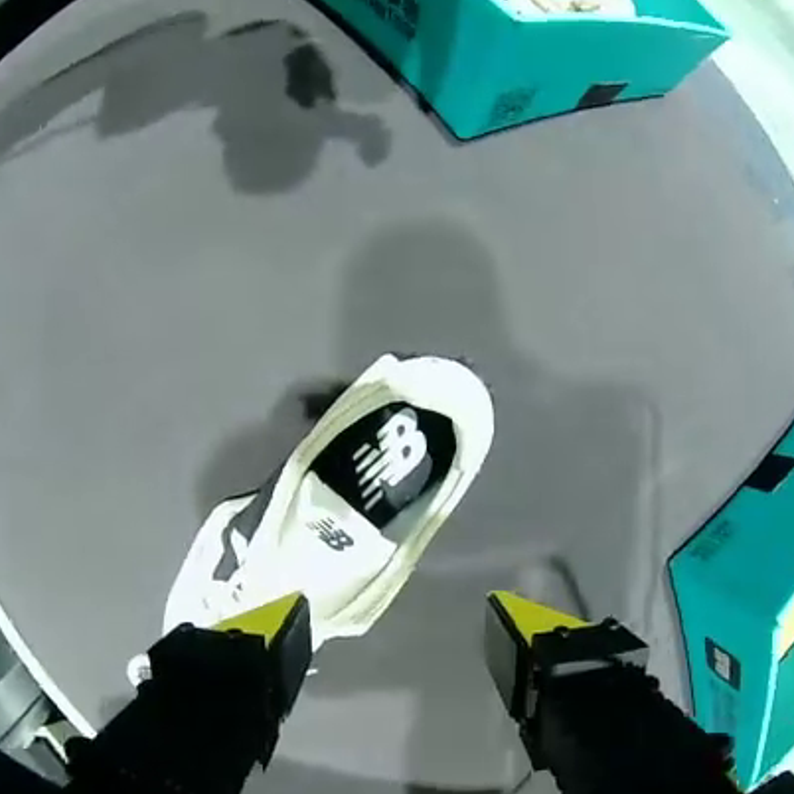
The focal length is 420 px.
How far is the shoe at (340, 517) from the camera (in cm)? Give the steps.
Actual size: about 8.1 cm
Edge pixels: (277, 473), (414, 570)
Apparent size = sqrt((414 - 277)^2 + (570 - 473)^2) = 168 px
Depth = focal length * actual size / apparent size = 420 * 8.1 / 168 = 20.2 cm
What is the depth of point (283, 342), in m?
0.272
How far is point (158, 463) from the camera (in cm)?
27.1
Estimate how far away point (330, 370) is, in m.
0.277
